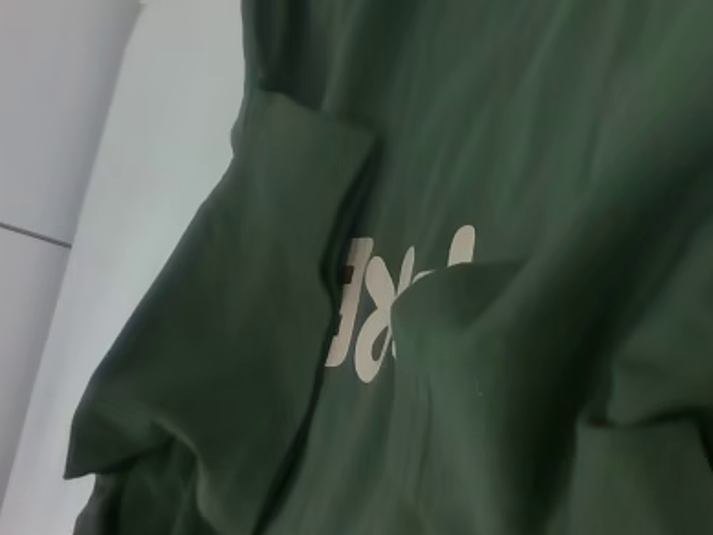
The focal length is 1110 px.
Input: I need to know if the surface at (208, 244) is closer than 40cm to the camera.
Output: No.
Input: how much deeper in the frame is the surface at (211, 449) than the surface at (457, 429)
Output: ~14.3cm.
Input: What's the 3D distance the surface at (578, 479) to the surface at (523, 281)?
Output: ~5.3cm.
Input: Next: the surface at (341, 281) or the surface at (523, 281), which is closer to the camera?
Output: The surface at (523, 281).
